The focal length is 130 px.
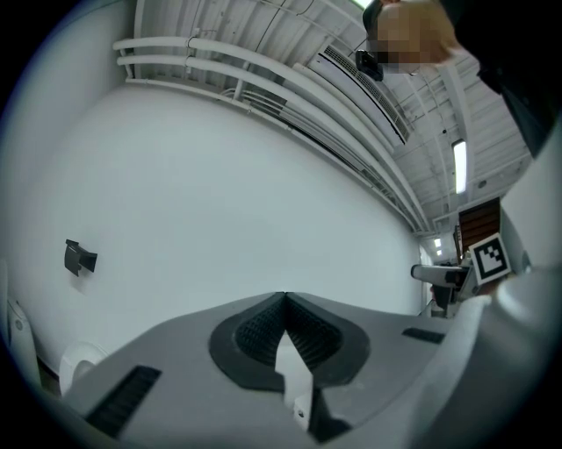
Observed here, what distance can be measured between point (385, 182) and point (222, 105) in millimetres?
2259

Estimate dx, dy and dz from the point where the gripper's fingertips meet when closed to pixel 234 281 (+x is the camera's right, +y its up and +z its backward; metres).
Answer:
(-0.239, -0.233, -0.499)

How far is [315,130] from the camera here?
113.9 cm

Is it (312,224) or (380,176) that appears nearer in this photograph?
(312,224)

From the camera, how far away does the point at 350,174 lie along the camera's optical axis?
60.43 inches

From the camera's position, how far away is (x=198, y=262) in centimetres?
56.1

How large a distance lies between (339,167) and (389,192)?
45.77 inches

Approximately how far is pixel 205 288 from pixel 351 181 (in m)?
1.77

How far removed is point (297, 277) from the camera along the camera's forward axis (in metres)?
0.78

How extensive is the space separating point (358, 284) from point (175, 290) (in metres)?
1.35

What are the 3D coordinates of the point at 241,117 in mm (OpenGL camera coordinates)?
(-351, 944, -969)

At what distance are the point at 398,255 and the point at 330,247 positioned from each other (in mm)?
1698

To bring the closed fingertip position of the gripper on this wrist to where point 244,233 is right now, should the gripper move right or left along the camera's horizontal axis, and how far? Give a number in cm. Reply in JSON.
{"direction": "left", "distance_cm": 21.0}

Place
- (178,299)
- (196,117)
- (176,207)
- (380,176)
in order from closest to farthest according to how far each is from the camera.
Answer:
(178,299), (176,207), (196,117), (380,176)

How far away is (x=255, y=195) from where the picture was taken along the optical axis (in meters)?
0.82

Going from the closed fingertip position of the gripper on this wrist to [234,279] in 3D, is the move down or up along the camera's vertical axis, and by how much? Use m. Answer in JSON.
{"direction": "down", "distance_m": 0.224}

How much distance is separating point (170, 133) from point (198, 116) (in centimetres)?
29.1

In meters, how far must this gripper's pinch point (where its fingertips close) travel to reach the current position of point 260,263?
0.62

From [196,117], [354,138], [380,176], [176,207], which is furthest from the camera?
[380,176]

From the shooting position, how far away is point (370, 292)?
1.10m

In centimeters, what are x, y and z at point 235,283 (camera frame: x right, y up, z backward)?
(-22.7, -30.0, -60.8)

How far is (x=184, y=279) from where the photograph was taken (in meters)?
0.51

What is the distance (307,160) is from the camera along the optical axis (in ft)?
3.90

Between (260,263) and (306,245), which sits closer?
(260,263)

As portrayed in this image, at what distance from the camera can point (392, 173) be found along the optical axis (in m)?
1.42

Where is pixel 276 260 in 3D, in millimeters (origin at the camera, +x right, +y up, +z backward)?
(-30, -215, -746)

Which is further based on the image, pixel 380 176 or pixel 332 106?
pixel 380 176
